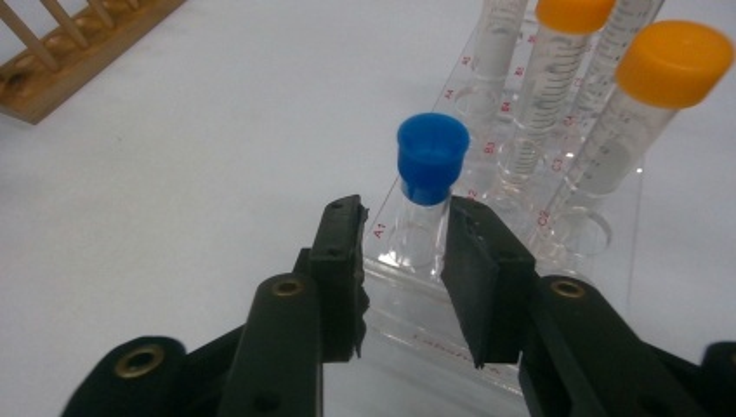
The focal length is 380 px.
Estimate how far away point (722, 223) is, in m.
0.190
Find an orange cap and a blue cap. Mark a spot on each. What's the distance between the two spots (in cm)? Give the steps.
Orange cap: at (677, 58), depth ≈ 8.6 cm
Blue cap: at (433, 134), depth ≈ 8.7 cm
Gap across the image ≈ 5.9 cm
Depth gap = 8.7 - 8.6 = 0.1 cm
Distance = sqrt(gap across the image^2 + depth gap^2) = sqrt(5.9^2 + 0.1^2) = 5.9 cm
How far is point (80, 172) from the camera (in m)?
0.255
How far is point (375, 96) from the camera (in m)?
0.268
